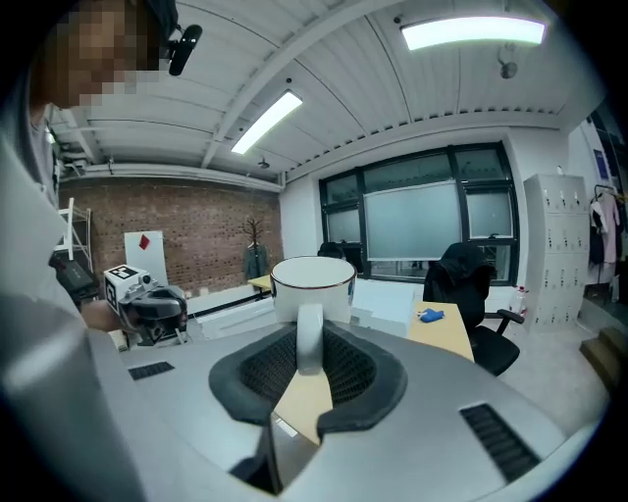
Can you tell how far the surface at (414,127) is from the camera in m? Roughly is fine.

1.6 m

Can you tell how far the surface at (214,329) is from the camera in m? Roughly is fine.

0.4 m

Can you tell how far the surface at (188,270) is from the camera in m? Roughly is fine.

2.2 m

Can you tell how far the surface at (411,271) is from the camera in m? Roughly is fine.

2.4 m

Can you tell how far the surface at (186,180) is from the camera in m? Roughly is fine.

2.1 m

